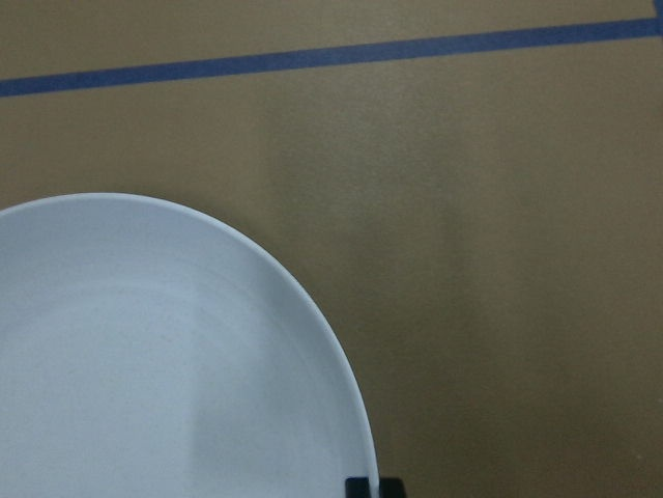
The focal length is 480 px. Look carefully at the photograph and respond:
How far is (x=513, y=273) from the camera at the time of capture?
7.69 inches

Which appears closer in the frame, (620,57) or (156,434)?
(156,434)

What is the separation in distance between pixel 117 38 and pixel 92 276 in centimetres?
12.8

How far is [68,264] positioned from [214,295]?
0.064 m

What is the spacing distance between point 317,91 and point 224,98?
0.045 m

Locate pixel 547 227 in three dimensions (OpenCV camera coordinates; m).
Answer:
(0.089, -0.008, 0.199)

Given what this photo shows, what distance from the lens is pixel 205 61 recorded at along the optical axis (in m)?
0.238

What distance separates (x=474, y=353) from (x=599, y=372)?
1.83 inches

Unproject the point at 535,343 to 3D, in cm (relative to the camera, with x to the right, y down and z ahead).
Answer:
(7.9, 3.8, 18.7)

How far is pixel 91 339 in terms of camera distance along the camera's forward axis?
20.6 cm

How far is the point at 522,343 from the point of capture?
18.8 cm

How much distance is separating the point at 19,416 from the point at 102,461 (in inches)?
1.68

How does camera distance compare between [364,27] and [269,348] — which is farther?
[364,27]

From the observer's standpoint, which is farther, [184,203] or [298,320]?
[184,203]

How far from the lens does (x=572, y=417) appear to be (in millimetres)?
179

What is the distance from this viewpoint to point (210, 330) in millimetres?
201

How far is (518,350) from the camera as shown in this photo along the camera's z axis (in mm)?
187

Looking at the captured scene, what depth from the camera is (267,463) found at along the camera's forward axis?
188mm

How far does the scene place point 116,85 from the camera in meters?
0.239

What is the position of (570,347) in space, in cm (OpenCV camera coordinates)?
(9.2, 3.9, 18.6)

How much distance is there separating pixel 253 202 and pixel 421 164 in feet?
0.251
